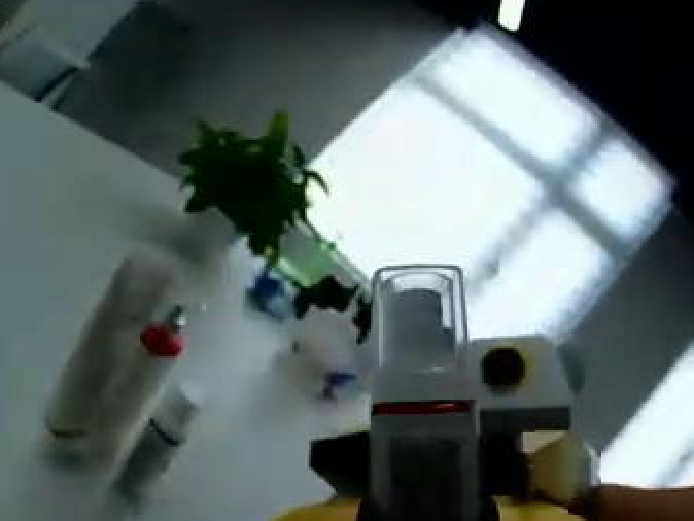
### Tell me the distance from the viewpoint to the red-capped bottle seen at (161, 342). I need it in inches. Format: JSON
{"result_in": 12.2}

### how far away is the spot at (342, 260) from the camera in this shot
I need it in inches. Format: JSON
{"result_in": 94.7}

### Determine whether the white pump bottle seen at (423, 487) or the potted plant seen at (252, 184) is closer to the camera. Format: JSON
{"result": "white pump bottle"}

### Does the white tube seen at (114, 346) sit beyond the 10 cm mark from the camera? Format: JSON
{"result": true}

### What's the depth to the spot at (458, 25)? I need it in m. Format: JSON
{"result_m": 2.484}

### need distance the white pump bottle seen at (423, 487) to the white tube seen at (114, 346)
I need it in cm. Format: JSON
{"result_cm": 24.4}

